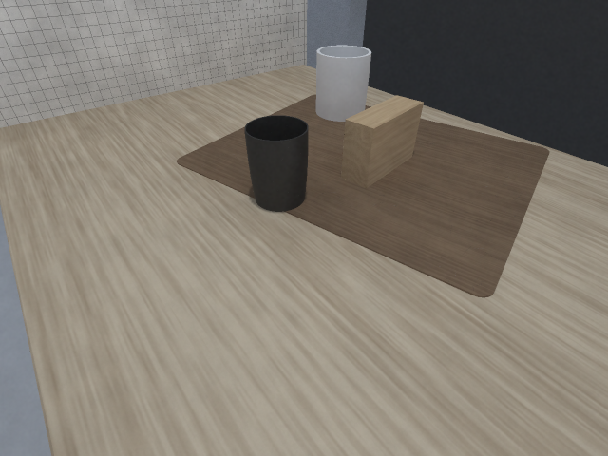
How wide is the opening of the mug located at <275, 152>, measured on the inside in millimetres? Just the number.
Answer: 68
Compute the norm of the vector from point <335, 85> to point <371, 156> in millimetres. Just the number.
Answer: 227
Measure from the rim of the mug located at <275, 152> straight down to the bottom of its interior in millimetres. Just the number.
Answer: 85
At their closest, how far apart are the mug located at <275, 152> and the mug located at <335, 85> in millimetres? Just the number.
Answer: 191
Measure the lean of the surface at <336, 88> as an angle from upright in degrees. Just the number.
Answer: 0
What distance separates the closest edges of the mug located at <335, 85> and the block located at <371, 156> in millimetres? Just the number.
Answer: 119
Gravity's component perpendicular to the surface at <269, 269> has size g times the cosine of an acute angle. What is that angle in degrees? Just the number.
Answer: 0
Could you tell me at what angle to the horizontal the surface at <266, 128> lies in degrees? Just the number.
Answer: 90
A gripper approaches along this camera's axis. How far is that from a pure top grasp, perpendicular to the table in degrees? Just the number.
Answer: 51
